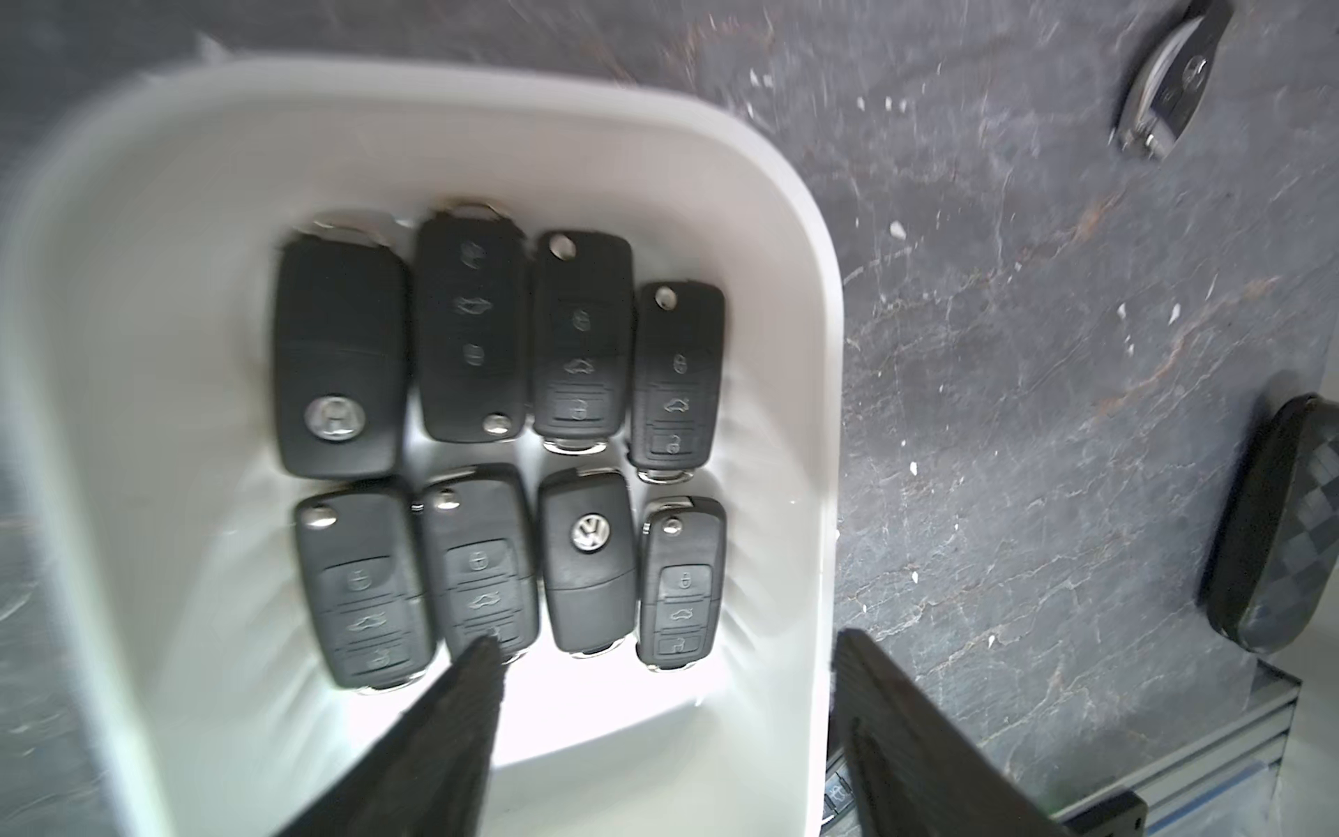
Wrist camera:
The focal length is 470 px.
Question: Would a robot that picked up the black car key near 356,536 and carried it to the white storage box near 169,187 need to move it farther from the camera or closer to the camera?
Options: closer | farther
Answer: closer

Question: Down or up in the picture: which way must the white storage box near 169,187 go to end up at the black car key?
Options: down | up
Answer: down

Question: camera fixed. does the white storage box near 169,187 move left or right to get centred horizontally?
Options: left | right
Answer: right

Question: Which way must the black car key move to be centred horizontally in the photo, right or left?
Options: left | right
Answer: right

